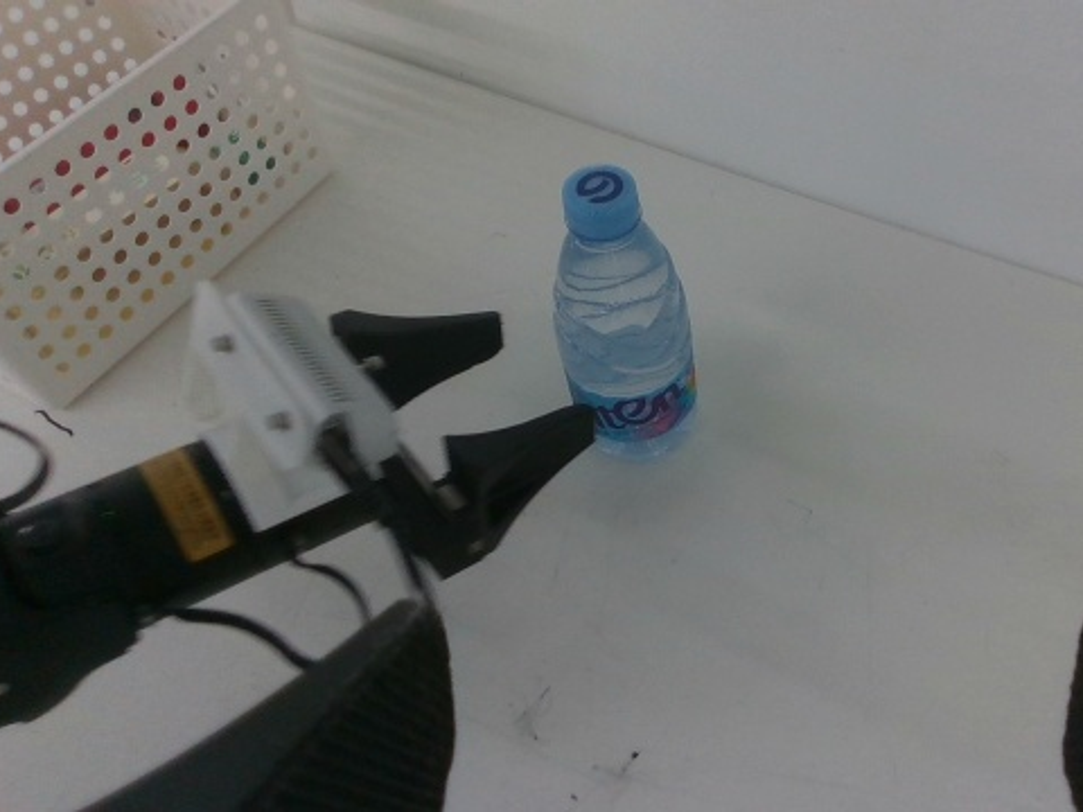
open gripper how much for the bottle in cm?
6.4 centimeters.
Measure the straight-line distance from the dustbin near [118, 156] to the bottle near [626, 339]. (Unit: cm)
29.3 centimeters.
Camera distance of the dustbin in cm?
53.3 centimeters.
